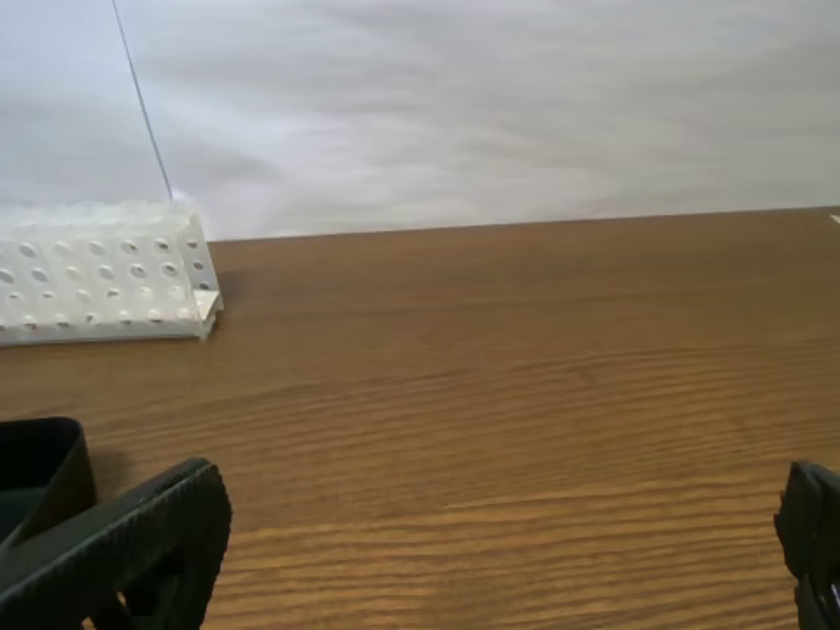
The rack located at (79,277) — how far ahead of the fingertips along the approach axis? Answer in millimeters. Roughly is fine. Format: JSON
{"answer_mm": 268}
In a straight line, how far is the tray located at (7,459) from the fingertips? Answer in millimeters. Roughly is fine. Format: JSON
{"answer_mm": 336}
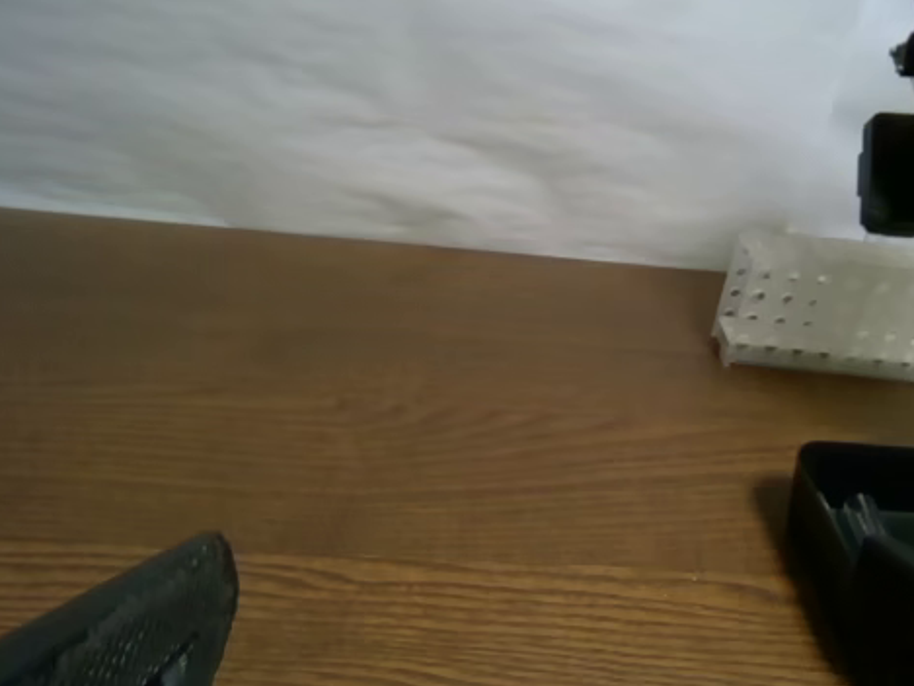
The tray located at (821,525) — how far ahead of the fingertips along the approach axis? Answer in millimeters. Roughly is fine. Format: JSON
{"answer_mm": 163}
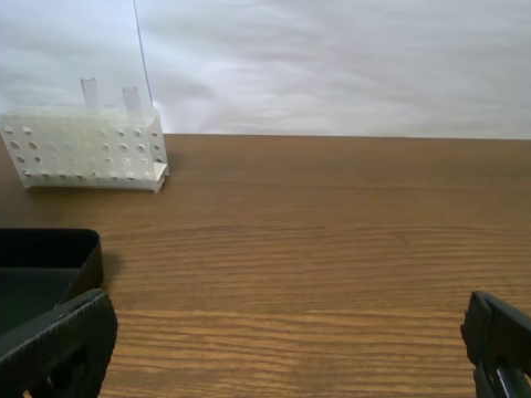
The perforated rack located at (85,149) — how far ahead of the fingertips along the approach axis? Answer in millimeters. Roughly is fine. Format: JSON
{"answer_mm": 316}
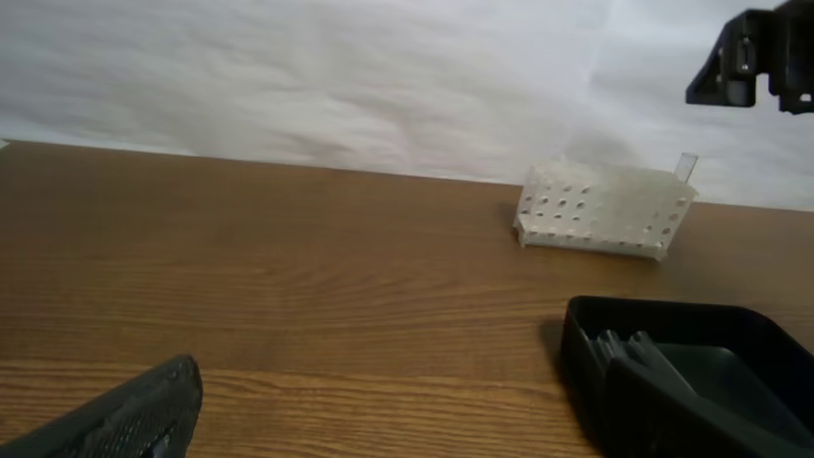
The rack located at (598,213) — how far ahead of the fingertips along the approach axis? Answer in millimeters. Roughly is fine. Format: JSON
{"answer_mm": 364}
